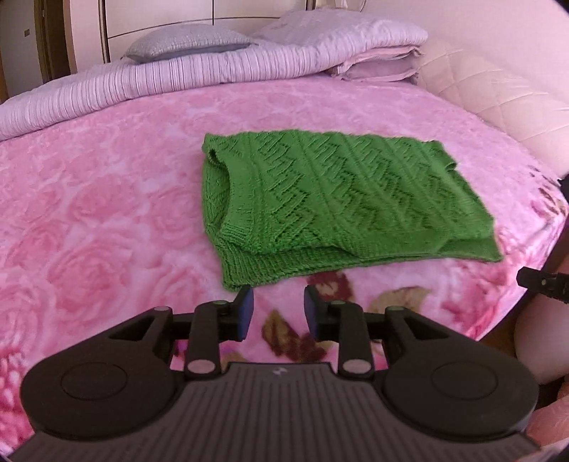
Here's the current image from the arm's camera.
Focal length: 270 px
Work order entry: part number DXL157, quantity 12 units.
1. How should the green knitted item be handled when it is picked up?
Gently, without snagging the knit
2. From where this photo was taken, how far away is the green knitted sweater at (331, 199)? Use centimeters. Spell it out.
twenty-eight centimetres
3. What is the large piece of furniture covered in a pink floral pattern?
A bed
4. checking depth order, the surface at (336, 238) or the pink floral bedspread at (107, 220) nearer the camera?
the surface at (336, 238)
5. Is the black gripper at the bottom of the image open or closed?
The gripper is open.
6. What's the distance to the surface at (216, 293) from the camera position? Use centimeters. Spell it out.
twenty-two centimetres
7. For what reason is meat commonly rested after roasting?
Resting allows the juices to redistribute, so that less is lost when the meat is carved.
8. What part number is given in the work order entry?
The part number is DXL157.
